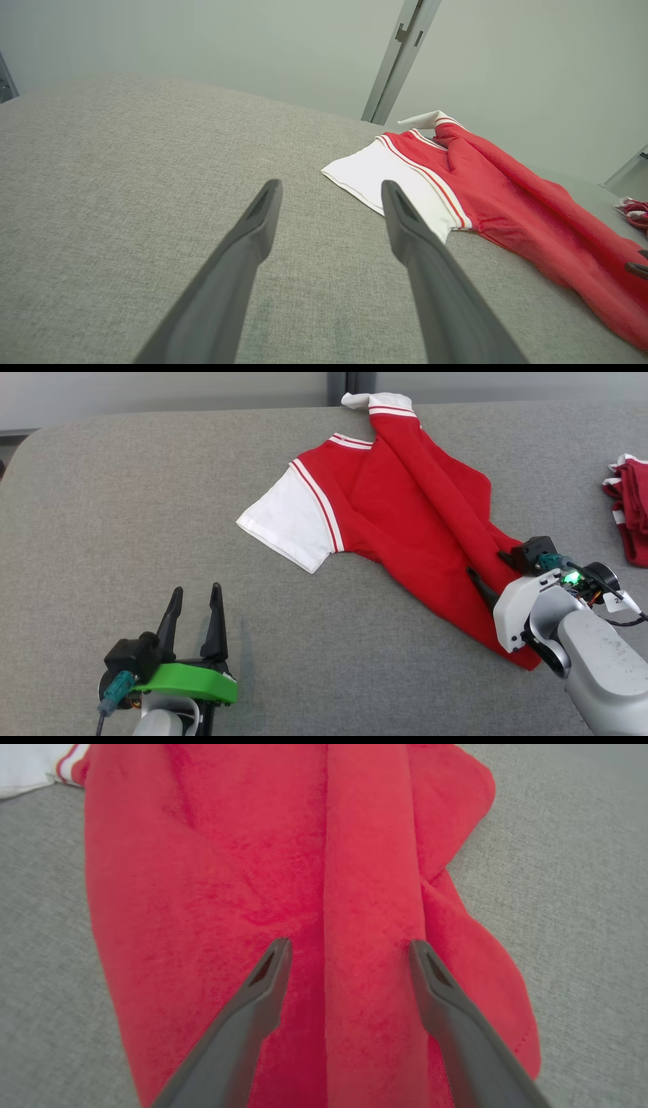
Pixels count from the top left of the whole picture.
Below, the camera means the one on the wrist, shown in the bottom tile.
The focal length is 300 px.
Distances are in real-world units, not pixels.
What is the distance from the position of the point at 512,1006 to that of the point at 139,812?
0.623 feet

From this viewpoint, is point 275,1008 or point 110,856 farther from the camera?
point 110,856

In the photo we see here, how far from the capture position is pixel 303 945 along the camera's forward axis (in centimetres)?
13.0

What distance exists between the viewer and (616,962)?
142mm

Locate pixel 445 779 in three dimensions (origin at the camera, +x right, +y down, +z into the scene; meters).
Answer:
(0.066, -0.080, 0.156)

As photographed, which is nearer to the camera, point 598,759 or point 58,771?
point 58,771

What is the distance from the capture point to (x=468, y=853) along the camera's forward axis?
16.2 centimetres

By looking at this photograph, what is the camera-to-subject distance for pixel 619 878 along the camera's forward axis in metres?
0.17

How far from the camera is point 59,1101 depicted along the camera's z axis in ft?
0.37

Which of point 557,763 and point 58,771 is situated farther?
point 557,763

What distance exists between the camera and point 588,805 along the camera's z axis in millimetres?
195

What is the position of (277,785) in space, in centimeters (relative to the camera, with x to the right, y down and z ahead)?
(-2.6, -7.8, 16.4)

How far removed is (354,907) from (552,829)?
15.6 cm

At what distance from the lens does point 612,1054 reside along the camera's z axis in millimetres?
124

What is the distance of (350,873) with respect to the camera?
12.1 cm

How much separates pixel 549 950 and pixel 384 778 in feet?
0.39

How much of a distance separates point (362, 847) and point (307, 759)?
3.29 inches
